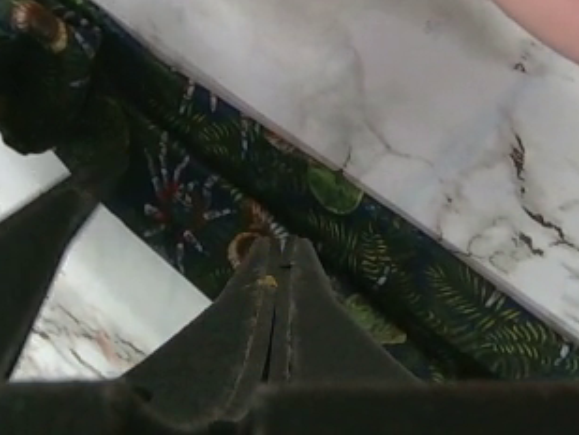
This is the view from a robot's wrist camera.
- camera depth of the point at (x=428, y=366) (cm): 18.8
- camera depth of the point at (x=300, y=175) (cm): 18.5
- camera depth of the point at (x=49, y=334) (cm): 27.2
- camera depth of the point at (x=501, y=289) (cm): 17.6
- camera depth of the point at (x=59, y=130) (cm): 20.6
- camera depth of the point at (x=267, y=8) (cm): 17.4
